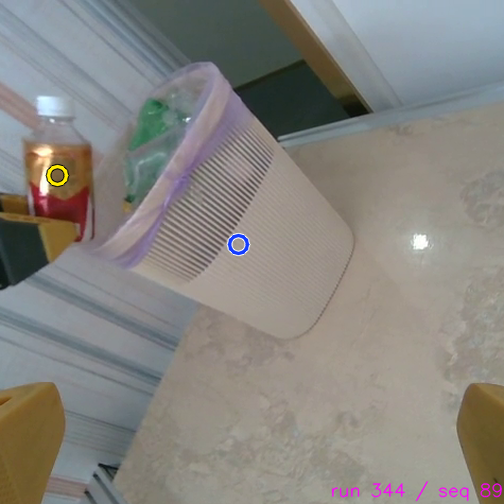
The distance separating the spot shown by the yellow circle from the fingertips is 345 millimetres.
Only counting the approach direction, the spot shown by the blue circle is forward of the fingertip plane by 340 millimetres.
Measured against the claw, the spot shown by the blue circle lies left.
